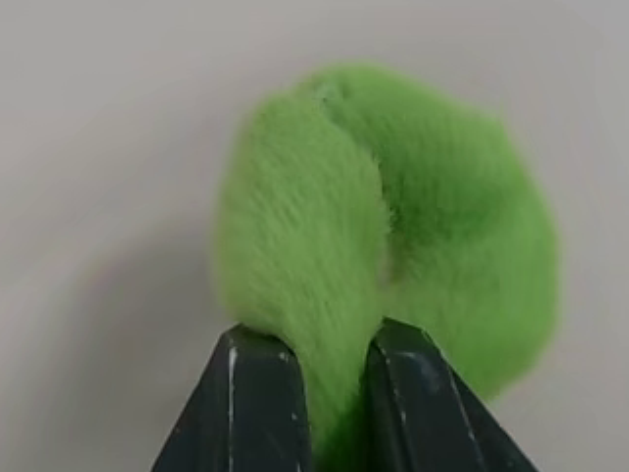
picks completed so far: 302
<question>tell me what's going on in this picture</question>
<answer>two dark gripper fingers come up from the bottom of the view with a fuzzy bright green piece pinched between them. behind it is a plain, pale grey surface with a soft shadow on the left. the picture is a bit blurry.</answer>
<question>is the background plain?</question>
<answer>yes, it's plain</answer>
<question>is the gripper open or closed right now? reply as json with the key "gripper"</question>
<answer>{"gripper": "closed"}</answer>
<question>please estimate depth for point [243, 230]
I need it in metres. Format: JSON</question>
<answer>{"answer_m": 0.092}</answer>
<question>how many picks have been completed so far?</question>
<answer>302 picks</answer>
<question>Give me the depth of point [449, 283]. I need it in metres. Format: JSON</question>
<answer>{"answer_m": 0.105}</answer>
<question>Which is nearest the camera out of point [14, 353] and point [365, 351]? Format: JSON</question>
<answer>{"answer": "point [365, 351]"}</answer>
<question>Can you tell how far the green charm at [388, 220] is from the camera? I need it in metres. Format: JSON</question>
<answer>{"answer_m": 0.104}</answer>
